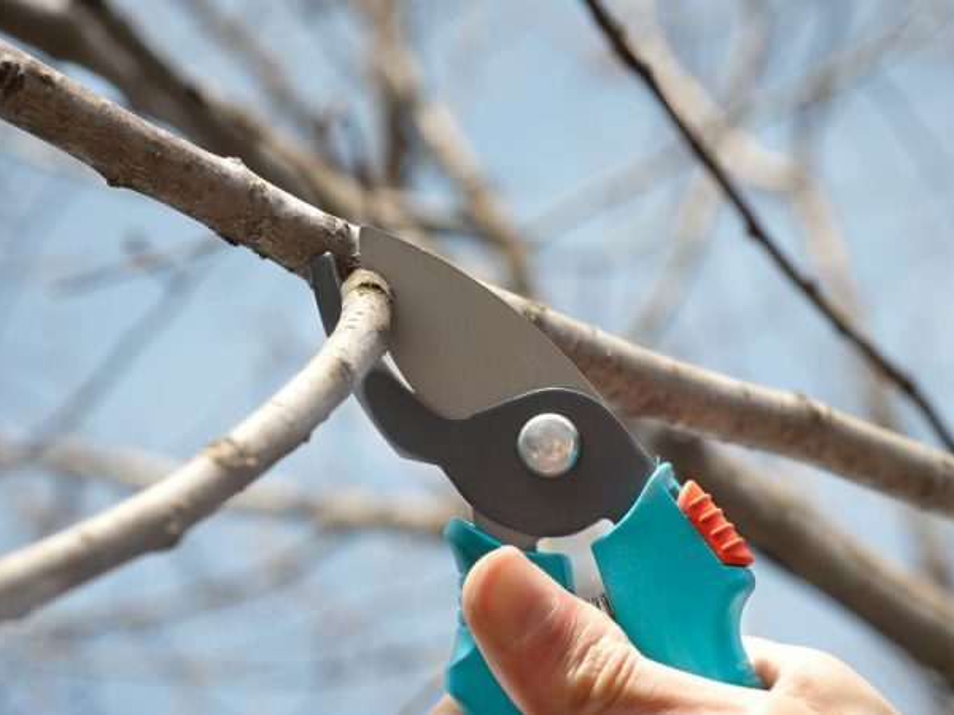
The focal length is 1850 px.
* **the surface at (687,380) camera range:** 40.0 centimetres
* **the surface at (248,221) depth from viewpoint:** 32.8 centimetres
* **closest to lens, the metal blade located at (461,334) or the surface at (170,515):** The surface at (170,515)
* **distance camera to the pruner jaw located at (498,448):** 36.9 centimetres
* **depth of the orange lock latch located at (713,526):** 36.7 centimetres
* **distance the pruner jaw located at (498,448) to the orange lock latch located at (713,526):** 4.5 centimetres
